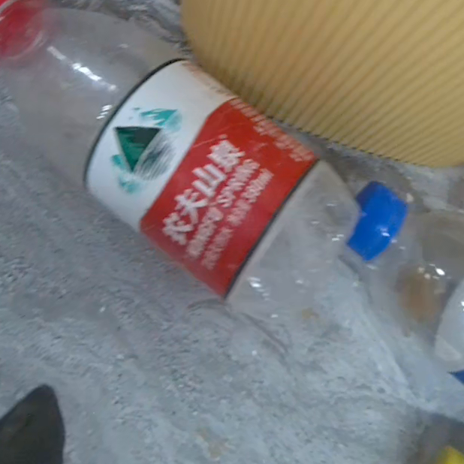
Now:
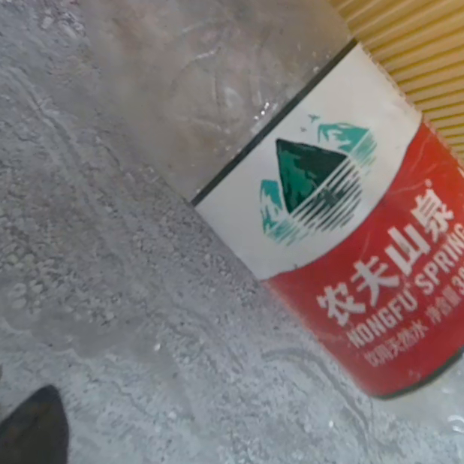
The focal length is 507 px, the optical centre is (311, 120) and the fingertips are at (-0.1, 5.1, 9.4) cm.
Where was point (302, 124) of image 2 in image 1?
[129, 114]
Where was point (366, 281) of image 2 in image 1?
[186, 207]
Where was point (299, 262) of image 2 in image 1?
[146, 206]
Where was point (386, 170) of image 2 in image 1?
[190, 133]
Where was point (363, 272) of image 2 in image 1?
[182, 201]
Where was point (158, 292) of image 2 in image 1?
[98, 271]
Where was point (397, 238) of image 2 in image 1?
[201, 174]
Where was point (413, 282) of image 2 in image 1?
[216, 201]
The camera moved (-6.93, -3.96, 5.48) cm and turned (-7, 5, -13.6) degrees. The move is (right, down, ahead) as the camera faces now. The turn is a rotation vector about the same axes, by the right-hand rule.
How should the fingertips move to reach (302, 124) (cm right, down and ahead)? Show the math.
In image 1: (129, 114)
Lens distortion: small
Corrected for the turn = (129, 114) rotated by (7, -5, 13.6) degrees = (89, 0)
Shift in x = 89 - 302 = -213 px
Pixels from centre = 89 - 311 = -222 px
Depth = (focal length * move right - pixels from centre * move ahead) / shift = (507 * (-6.93) - (-222) * 5.48) / (-213) = (-3513.51 - (-1216.56)) / (-213) = -2296.95 / (-213) = 10.8 cm
Right of the camera = (x - centre x) * depth / focal length = (302 - 311) * 10.8 / 507 = -0.2 cm
Down from the camera = (y - centre y) * depth / focal length = (124 - 120) * 10.8 / 507 = 0.1 cm
From the fingertips = (right, down, depth) - fingertips = (-0.2, 0.1, 10.8) - (-0.1, 5.1, 9.4) = (-0.1, -5.0, 1.4) cm
Between the fingers? no
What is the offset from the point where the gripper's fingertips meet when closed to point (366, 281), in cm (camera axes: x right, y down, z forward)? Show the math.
In image 1: (186, 207)
Lens distortion: small
Corrected for the turn = (186, 207) rotated by (7, -5, 13.6) degrees = (130, 109)
Shift in x = 130 - 366 = -236 px
Pixels from centre = 130 - 311 = -181 px
Depth = (focal length * move right - pixels from centre * move ahead) / shift = (507 * (-6.93) - (-181) * 5.48) / (-236) = (-3513.51 - (-991.88)) / (-236) = -2521.63 / (-236) = 10.7 cm
Right of the camera: about 1.2 cm
Down from the camera: about 3.2 cm
From the fingertips = (right, down, depth) - fingertips = (1.2, 3.2, 10.7) - (-0.1, 5.1, 9.4) = (1.3, -1.9, 1.3) cm
Between the fingers? no
